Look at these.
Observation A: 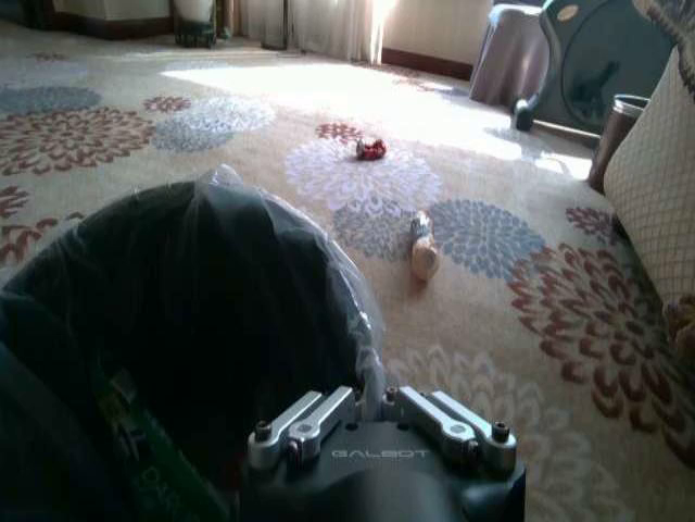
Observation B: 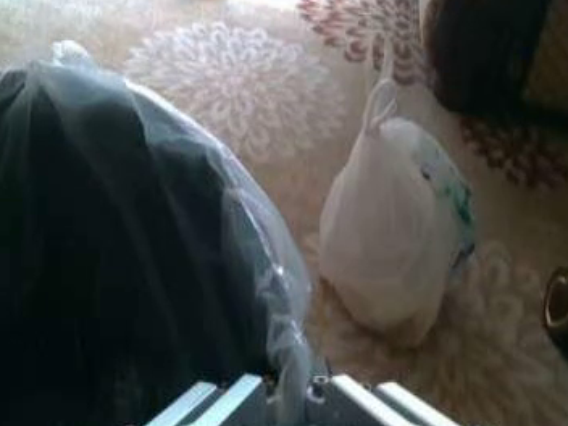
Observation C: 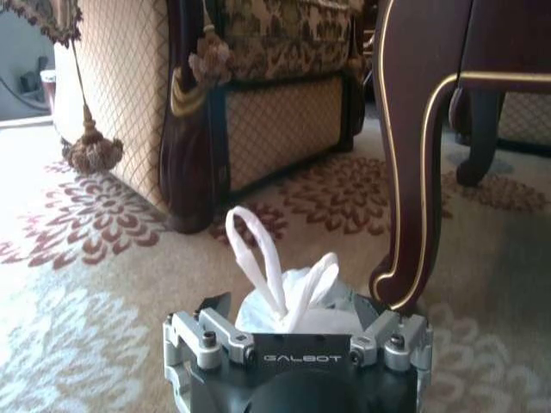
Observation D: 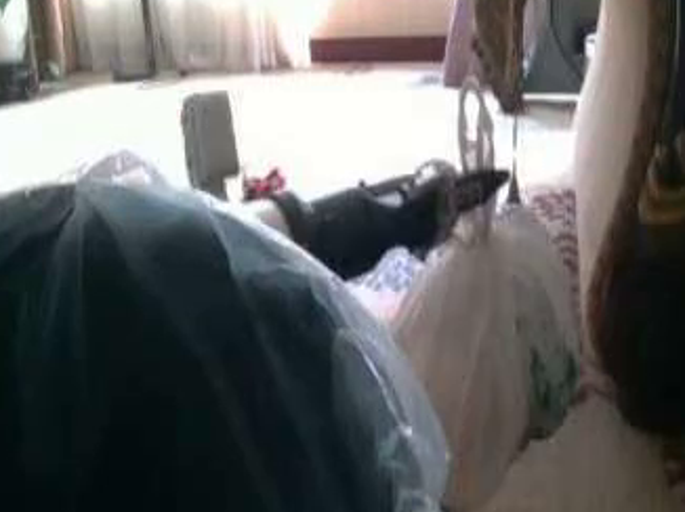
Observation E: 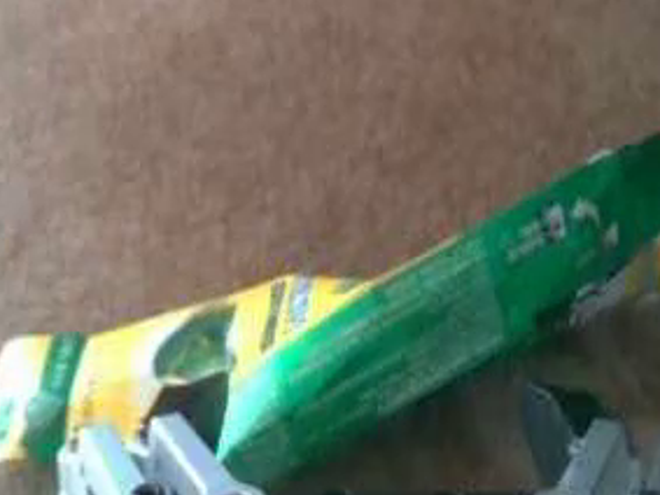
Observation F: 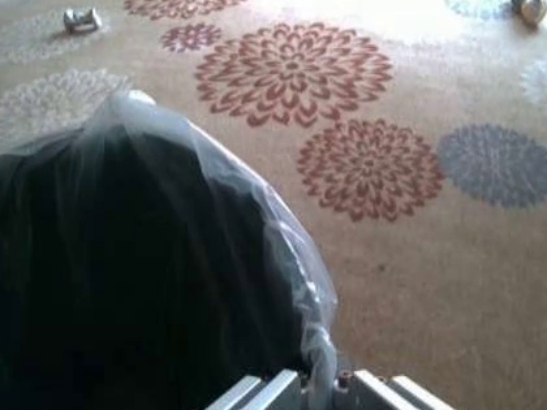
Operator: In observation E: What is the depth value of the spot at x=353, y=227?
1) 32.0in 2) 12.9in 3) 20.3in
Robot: 2)
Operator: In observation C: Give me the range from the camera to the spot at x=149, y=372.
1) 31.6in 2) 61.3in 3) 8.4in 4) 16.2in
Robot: 4)
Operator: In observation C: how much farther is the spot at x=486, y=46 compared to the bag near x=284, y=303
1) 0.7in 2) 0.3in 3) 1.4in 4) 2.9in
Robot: 4)
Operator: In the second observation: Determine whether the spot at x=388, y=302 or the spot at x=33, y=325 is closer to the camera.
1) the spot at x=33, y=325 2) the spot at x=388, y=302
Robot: 1)
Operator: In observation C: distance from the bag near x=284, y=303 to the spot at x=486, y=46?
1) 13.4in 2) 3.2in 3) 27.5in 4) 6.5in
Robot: 1)
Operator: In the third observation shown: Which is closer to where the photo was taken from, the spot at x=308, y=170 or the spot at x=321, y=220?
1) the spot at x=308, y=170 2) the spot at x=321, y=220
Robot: 2)
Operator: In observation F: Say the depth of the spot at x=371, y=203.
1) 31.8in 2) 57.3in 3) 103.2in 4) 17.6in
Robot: 1)
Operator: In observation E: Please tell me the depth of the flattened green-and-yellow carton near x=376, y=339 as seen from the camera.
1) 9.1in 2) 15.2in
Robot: 1)
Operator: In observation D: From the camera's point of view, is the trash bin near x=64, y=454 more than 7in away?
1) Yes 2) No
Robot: 1)
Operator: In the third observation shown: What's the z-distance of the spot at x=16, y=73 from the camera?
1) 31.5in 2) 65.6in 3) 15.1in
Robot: 2)
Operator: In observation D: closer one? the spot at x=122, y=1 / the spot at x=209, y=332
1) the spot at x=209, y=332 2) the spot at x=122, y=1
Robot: 1)
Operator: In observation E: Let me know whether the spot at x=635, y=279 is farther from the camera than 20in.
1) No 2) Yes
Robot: 1)
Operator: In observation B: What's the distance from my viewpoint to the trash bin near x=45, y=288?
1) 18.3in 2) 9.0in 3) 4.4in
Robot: 2)
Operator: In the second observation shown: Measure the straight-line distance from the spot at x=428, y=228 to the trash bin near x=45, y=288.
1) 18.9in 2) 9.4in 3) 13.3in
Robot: 1)
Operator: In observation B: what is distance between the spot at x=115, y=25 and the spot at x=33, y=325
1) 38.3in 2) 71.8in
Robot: 1)
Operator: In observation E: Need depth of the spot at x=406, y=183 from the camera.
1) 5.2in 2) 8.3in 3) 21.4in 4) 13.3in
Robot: 4)
